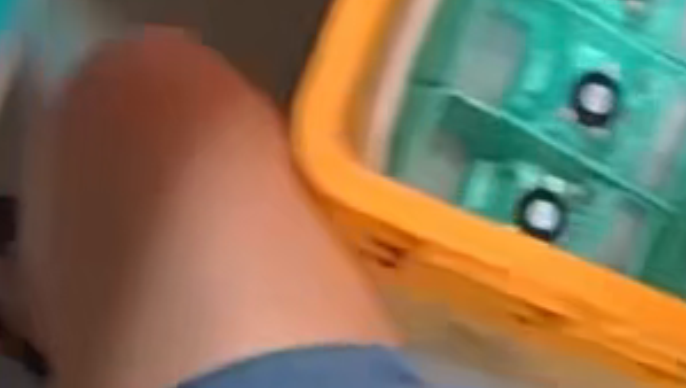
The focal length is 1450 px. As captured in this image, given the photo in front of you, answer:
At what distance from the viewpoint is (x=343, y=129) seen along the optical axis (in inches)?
24.02

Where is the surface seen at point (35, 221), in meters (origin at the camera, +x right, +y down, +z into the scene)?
(-0.139, 0.012, 0.656)

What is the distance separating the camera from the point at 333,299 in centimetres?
61.4

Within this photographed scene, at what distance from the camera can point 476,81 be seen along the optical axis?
896 millimetres

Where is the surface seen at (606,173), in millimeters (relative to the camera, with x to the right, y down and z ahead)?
(164, -13, 900)

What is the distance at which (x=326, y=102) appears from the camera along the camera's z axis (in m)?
0.606

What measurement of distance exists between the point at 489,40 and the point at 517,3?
0.028 metres

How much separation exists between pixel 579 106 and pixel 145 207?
15.61 inches

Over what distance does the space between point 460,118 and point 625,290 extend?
0.855 feet

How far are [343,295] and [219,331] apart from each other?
2.30 inches

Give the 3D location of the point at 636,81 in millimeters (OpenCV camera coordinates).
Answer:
(183, -70, 900)

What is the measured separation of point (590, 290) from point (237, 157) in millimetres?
162

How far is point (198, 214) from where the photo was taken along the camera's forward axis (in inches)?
22.97

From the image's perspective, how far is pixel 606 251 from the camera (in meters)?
0.906

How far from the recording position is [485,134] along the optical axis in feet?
2.863

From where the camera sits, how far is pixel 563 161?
0.867 m

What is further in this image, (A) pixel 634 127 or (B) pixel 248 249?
(A) pixel 634 127

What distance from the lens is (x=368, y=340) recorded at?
0.626m

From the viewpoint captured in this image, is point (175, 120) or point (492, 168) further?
point (492, 168)

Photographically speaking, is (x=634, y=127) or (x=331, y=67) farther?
(x=634, y=127)

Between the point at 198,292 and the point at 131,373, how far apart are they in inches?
1.64
